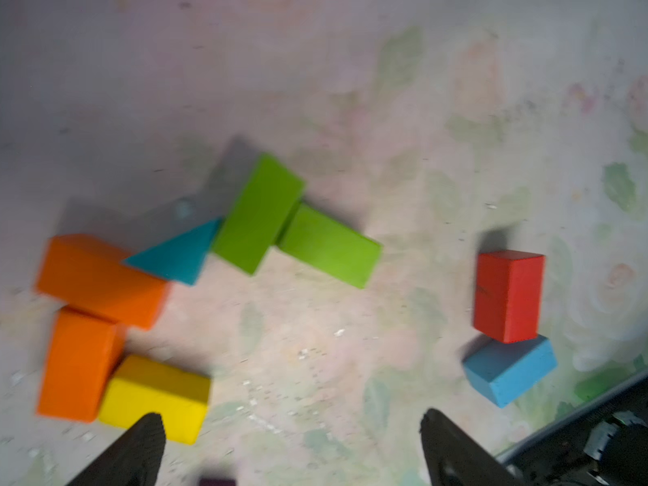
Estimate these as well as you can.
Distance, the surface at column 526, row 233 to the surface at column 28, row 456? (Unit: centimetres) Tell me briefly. Around 39.1 centimeters.
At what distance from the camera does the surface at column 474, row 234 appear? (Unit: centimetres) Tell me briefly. Its depth is about 22.7 centimeters.
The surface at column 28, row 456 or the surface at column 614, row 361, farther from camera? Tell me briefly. That would be the surface at column 614, row 361.
